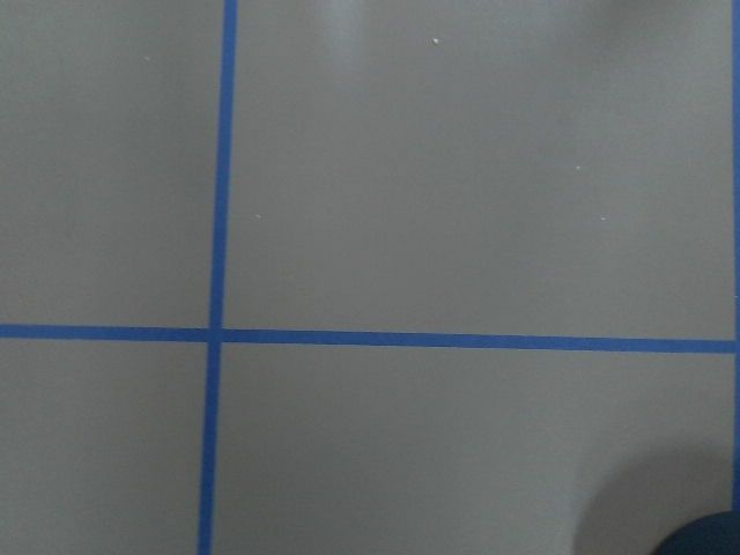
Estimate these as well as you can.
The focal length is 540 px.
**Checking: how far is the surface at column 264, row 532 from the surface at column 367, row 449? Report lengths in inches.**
Somewhere around 3.8 inches.

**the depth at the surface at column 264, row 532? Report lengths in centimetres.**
39.2 centimetres or so.

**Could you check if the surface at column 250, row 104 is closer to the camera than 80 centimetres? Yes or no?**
yes

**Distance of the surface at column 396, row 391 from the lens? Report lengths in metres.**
Estimated at 0.400 metres.

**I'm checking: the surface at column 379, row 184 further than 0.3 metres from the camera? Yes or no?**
yes

